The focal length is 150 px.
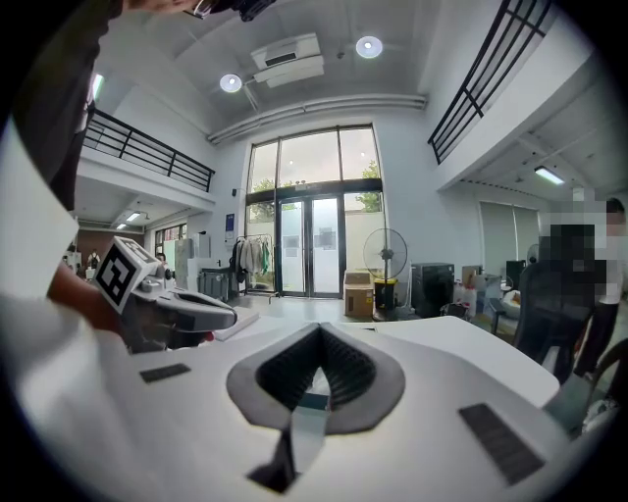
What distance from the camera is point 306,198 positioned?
353.9 cm

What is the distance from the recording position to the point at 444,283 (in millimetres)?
1981

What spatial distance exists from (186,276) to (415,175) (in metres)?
6.277

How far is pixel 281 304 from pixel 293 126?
4.621 meters

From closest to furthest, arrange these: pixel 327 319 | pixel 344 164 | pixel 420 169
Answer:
1. pixel 327 319
2. pixel 420 169
3. pixel 344 164

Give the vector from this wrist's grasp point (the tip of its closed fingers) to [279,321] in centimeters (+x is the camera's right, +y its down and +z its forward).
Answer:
(-20.0, 31.6, 59.5)

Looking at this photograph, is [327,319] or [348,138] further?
[348,138]

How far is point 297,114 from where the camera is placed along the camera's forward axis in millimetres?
3174

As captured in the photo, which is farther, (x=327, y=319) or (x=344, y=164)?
(x=344, y=164)

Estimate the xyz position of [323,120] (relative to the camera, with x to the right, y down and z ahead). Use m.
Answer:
(0.099, -3.451, 3.220)

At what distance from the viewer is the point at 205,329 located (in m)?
0.137

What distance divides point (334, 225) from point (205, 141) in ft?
15.598

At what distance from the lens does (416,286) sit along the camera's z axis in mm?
2218

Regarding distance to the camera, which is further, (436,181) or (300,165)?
(300,165)

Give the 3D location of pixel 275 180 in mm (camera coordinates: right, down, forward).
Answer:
(-1192, -1843, 3698)

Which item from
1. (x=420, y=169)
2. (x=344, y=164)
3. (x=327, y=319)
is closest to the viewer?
(x=327, y=319)

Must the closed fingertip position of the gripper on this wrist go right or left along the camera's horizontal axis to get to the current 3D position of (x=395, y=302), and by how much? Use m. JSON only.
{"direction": "right", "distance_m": 1.513}

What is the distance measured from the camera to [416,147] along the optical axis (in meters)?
2.790

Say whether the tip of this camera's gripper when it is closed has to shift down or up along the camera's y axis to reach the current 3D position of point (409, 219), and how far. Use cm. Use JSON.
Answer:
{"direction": "up", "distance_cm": 69.0}

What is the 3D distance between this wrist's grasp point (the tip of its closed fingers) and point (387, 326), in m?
0.657

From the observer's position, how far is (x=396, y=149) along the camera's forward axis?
2895 millimetres

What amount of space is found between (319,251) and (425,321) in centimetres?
293.2

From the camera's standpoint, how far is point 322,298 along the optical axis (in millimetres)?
3429

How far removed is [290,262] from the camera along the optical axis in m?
3.597

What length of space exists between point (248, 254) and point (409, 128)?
5057mm

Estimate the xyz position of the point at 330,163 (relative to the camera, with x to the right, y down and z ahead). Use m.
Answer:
(0.271, -2.198, 3.471)

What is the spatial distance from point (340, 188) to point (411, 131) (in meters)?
2.466
